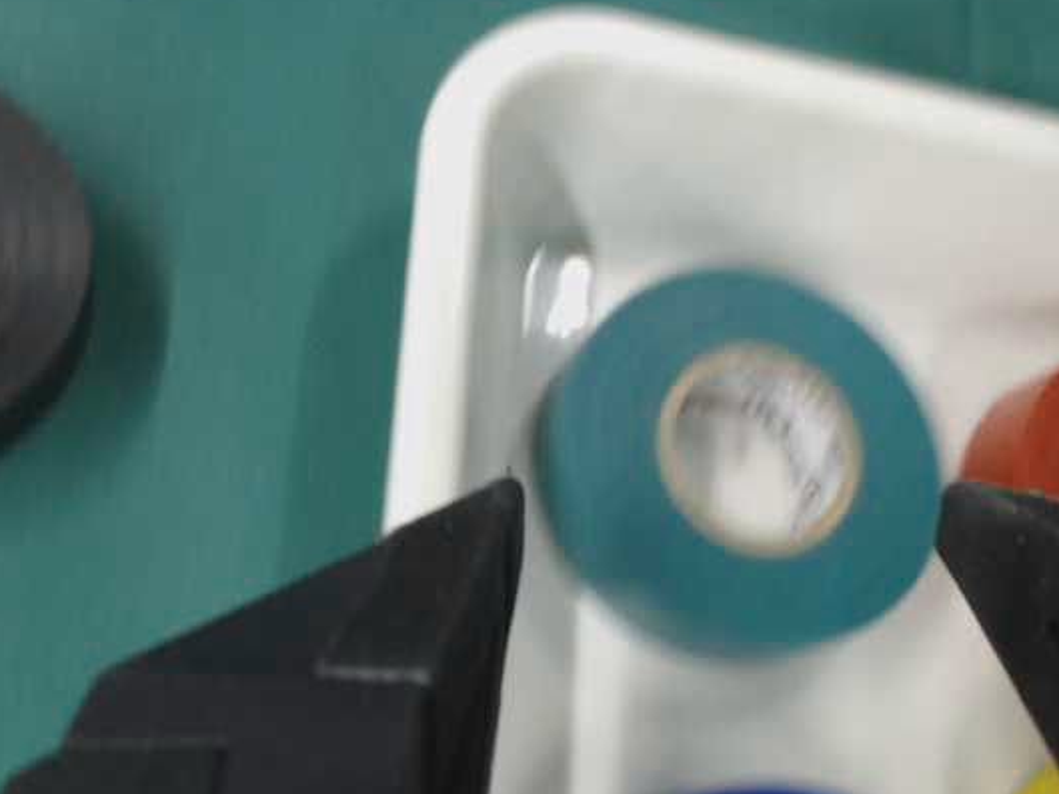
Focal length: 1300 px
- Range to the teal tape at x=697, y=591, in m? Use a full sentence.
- The teal tape at x=697, y=591 has a depth from the camera of 0.224 m.
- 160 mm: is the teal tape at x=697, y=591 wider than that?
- no
